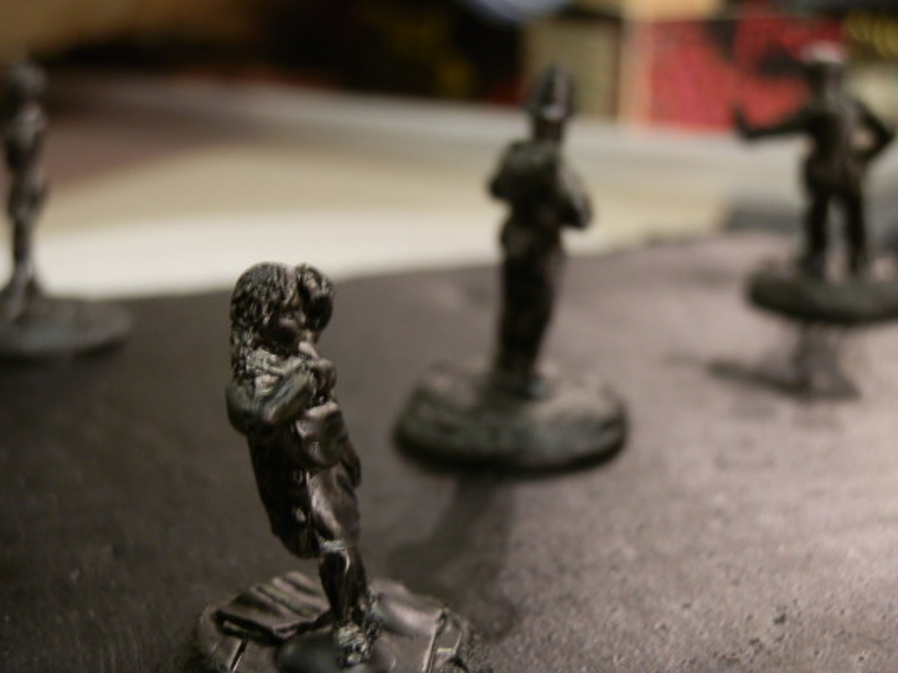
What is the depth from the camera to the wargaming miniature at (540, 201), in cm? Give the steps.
Opposite edges: (571, 76), (424, 454)
True size parallel to the image plane ≈ 4.2 cm
Size in pixels = √((571 - 424)² + (454 - 76)²) = 406 px
Focal length ≈ 1580 px
Distance = focal length · true size / size in pixels = 1580 · 4.2 / 406 = 16.3 cm
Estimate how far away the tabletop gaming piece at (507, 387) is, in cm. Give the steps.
Opposite edges: (571, 76), (424, 454)
True size parallel to the image plane ≈ 4.2 cm
Size in pixels = √((571 - 424)² + (454 - 76)²) = 406 px
Distance = focal length · true size / size in pixels = 1580 · 4.2 / 406 = 16.3 cm
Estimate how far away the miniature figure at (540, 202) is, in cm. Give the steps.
Opposite edges: (568, 73), (419, 453)
True size parallel to the image plane ≈ 4.3 cm
Size in pixels = √((568 - 419)² + (453 - 73)²) = 408 px
Distance = focal length · true size / size in pixels = 1580 · 4.3 / 408 = 16.7 cm
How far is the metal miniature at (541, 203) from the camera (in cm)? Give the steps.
Opposite edges: (569, 74), (421, 453)
True size parallel to the image plane ≈ 4.2 cm
Size in pixels = √((569 - 421)² + (453 - 74)²) = 407 px
Distance = focal length · true size / size in pixels = 1580 · 4.2 / 407 = 16.3 cm
